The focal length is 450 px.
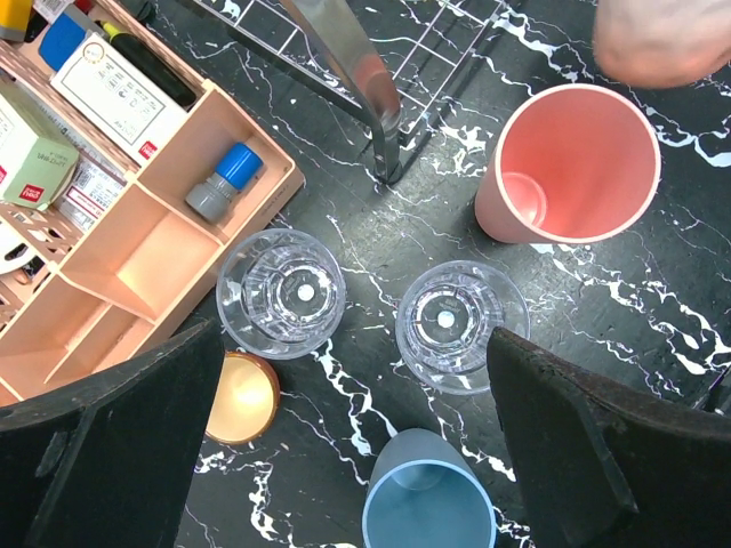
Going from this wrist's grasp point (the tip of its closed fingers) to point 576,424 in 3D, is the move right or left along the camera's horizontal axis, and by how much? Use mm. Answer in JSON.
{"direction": "right", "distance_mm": 44}

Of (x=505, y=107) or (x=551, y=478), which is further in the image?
(x=505, y=107)

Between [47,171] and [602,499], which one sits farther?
[47,171]

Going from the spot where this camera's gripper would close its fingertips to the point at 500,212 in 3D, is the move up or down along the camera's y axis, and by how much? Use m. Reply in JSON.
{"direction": "up", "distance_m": 0.057}

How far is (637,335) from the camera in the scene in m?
0.36

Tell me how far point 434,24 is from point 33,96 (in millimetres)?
342

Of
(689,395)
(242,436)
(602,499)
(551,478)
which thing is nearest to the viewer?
(602,499)

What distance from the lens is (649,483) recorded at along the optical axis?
0.210ft

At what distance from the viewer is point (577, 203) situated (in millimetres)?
312

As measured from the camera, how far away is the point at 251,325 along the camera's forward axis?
1.037 feet

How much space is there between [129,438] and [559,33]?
42.2cm

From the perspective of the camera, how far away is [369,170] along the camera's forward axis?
37.4 cm

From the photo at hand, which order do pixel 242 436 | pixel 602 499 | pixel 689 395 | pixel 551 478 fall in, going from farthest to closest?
pixel 689 395 → pixel 242 436 → pixel 551 478 → pixel 602 499

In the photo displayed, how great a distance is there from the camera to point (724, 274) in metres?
0.35

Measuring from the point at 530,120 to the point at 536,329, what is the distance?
0.17m

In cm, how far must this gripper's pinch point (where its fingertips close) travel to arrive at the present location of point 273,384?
19.0

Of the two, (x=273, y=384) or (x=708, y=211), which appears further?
(x=708, y=211)

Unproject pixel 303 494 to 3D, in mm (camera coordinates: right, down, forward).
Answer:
(-45, 181, 369)

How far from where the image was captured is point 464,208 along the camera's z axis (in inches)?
14.50

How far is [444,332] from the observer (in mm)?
365

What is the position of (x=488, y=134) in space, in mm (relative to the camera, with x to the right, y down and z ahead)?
(109, -118, 369)

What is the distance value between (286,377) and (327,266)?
3.95 inches

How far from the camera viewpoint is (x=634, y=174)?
25.0 cm

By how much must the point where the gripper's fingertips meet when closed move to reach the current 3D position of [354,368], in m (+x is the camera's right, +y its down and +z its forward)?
(0.000, 0.056, 0.220)

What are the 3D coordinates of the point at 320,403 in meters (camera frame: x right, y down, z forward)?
(-0.030, 0.105, 0.371)

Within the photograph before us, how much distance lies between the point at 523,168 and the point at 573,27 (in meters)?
0.13

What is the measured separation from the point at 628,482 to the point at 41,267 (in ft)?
1.45
